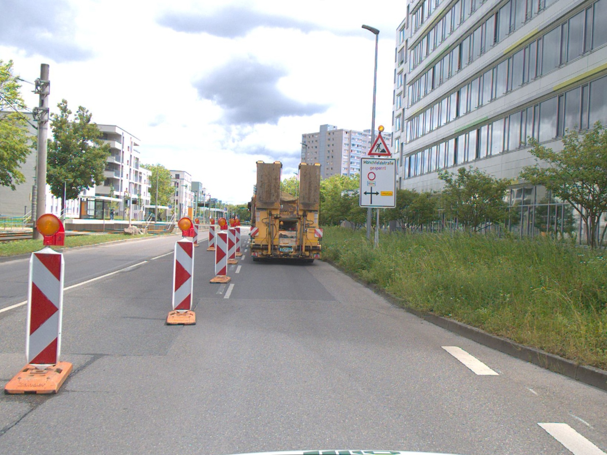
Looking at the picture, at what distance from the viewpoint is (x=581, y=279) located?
8426 millimetres

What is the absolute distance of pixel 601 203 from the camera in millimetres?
15119

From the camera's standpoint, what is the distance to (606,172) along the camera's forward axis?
13.9 m

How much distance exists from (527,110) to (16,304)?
1130 inches

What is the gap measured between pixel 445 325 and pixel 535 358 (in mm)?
2470

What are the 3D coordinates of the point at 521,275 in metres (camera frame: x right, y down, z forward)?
(3.46, 0.73, 9.64)

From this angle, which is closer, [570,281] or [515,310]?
[515,310]

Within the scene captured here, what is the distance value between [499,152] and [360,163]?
1823cm

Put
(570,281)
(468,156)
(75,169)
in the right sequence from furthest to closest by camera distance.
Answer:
(75,169), (468,156), (570,281)

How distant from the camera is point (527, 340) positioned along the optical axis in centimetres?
734

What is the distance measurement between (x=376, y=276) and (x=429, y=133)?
38.5 meters

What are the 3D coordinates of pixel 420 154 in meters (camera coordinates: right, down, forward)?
(10.26, -6.13, 53.34)

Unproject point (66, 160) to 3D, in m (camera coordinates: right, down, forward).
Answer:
(-27.43, -7.42, 71.68)

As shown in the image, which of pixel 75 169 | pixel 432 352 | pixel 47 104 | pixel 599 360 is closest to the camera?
pixel 599 360

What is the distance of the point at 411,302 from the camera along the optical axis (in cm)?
1097

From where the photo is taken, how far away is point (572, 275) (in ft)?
31.0

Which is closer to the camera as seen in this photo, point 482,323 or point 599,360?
point 599,360

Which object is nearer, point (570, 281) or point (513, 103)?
point (570, 281)

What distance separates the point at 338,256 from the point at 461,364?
50.3 ft

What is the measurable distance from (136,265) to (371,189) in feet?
26.5

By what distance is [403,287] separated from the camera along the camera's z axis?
12291mm

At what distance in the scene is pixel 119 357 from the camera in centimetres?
678

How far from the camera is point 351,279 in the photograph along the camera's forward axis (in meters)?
16.9
